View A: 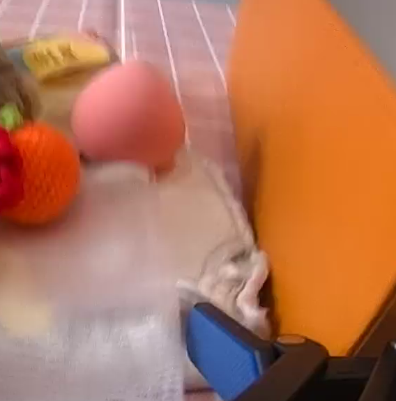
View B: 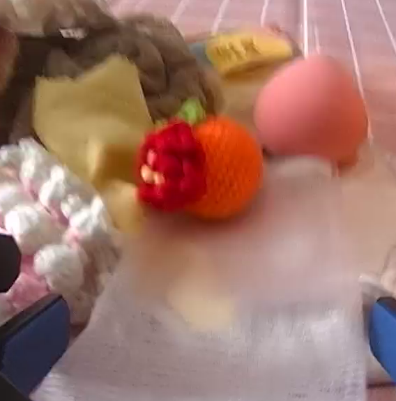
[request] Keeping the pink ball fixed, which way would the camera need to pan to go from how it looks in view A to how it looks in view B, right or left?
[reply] left
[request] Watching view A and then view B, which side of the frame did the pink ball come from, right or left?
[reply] left
